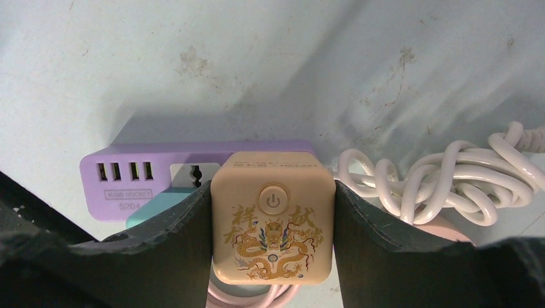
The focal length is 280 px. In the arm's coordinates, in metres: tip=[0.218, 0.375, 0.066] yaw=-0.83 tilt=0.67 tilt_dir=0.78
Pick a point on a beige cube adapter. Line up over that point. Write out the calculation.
Beige cube adapter: at (273, 186)
Spot straight below the gripper: (273, 187)
Offset right in the picture ~ 0.002 m
Offset up in the picture ~ 0.011 m
Picture right, in the arm's axes = (cos(yaw), sin(yaw)) = (cos(-0.83), sin(-0.83)) = (0.675, -0.738)
Picture up, in the arm's axes = (-sin(yaw), cos(yaw)) = (0.738, 0.675)
Move = offset right * picture right + offset up * picture up = 0.002 * (0.675, -0.738) + 0.011 * (0.738, 0.675) = (0.009, 0.006) m
Target = tip + move = (0.218, 0.375) + (0.009, 0.006) = (0.227, 0.381) m
Distance to move = sqrt(0.009**2 + 0.006**2) = 0.011 m
Lined up before the move (within 0.02 m)? 0.011 < 0.02, so yes
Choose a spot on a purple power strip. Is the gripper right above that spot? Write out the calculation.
Purple power strip: at (118, 194)
Spot straight below the gripper: (273, 187)
Offset right in the picture ~ -0.107 m
Offset up in the picture ~ -0.015 m
Picture right, in the arm's axes = (cos(yaw), sin(yaw)) = (cos(-0.83), sin(-0.83)) = (0.675, -0.738)
Picture up, in the arm's axes = (-sin(yaw), cos(yaw)) = (0.738, 0.675)
Move = offset right * picture right + offset up * picture up = -0.107 * (0.675, -0.738) + (-0.015) * (0.738, 0.675) = (-0.083, 0.069) m
Target = tip + move = (0.218, 0.375) + (-0.083, 0.069) = (0.135, 0.444) m
Distance to move = sqrt((-0.083)**2 + 0.069**2) = 0.108 m
Lined up (within 0.02 m)? 0.108 >= 0.02, so no
